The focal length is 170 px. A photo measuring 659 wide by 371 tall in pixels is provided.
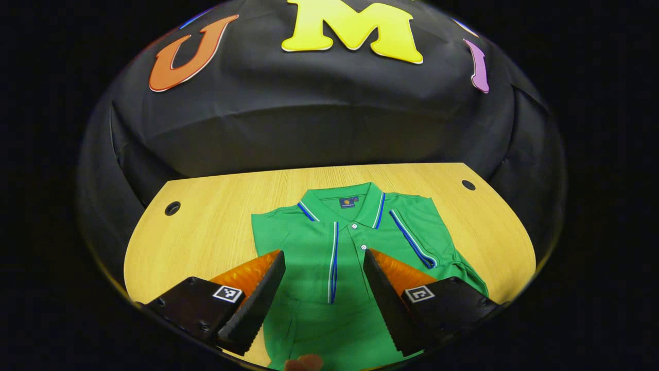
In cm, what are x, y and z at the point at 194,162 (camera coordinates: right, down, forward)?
(-18.1, -4.0, 16.6)

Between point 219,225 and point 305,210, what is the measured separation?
0.281ft

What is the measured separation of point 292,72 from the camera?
0.122 metres

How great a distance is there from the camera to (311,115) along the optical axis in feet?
0.527

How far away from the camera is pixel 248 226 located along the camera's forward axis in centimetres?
13.0

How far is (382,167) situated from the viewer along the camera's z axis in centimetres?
21.5

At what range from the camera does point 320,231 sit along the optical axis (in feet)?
0.422

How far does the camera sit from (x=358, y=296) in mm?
85

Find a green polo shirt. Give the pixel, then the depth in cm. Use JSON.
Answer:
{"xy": [309, 247], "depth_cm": 11.6}

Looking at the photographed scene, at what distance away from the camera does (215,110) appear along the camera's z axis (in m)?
0.130

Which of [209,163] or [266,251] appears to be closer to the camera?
[266,251]

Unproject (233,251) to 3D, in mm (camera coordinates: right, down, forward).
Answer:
(-76, 58, 107)

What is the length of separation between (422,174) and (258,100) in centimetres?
23.3

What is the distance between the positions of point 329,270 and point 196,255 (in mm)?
115

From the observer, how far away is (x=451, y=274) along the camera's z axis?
0.086 meters

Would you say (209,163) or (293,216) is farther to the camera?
(209,163)

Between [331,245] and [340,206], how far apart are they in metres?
0.048

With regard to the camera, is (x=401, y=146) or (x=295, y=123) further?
(x=401, y=146)

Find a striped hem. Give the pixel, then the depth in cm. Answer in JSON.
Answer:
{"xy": [412, 238], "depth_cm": 11.9}

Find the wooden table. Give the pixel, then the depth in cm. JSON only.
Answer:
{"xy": [216, 226], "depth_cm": 12.5}
